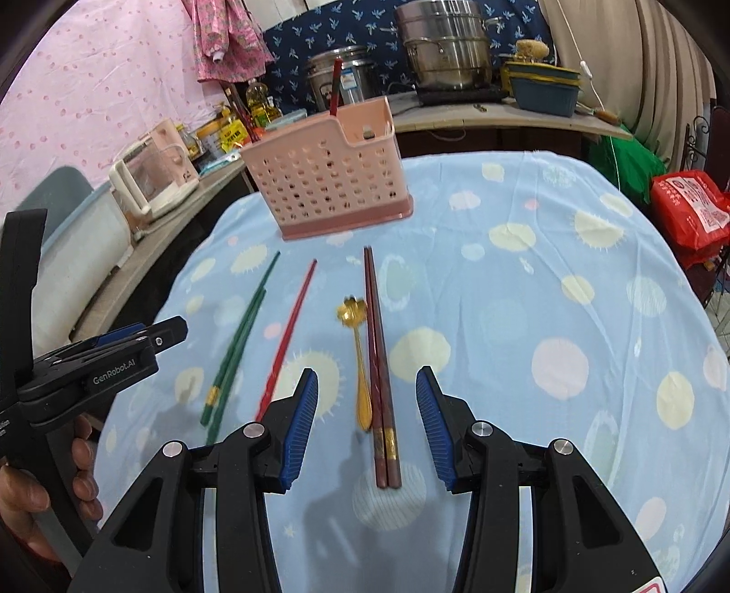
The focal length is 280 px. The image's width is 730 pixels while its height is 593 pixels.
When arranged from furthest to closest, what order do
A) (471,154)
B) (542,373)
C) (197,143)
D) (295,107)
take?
(295,107)
(197,143)
(471,154)
(542,373)

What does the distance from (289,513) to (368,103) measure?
1.345 ft

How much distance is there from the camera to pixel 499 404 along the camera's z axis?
6.44 inches

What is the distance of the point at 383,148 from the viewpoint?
0.893ft

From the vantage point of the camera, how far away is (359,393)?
0.660ft

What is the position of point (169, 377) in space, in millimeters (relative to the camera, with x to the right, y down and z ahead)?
(-232, 82, 266)

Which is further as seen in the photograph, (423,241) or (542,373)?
(423,241)

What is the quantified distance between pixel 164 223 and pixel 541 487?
71.8 cm

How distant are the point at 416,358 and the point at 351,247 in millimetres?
168

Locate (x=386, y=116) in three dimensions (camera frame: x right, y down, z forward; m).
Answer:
(0.024, -0.229, 0.283)

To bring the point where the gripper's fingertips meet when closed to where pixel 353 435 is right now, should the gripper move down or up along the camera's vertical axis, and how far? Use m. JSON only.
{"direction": "down", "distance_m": 0.052}

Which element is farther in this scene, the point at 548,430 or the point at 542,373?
the point at 542,373

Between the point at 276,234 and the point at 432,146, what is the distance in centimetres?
53.3

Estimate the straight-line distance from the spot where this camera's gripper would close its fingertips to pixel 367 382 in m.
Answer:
0.079

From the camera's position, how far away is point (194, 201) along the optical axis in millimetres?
511

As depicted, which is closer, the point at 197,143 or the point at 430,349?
the point at 430,349

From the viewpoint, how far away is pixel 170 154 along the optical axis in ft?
1.945

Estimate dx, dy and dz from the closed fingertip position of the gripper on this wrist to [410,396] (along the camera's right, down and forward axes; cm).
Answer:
(2.9, 2.5, 5.9)

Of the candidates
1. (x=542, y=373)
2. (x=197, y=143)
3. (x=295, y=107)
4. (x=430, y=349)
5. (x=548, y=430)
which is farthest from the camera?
(x=295, y=107)

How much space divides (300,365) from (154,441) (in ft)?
0.620

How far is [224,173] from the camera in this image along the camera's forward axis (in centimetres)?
61.5

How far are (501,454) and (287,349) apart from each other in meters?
0.214

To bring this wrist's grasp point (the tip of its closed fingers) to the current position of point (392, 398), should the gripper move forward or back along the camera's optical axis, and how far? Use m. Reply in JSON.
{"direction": "forward", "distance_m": 0.062}

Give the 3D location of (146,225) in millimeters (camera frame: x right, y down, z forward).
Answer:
(-610, -226, 584)

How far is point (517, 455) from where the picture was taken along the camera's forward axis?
62 millimetres

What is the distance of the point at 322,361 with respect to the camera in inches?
9.02

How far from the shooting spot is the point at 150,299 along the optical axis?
66.1 cm
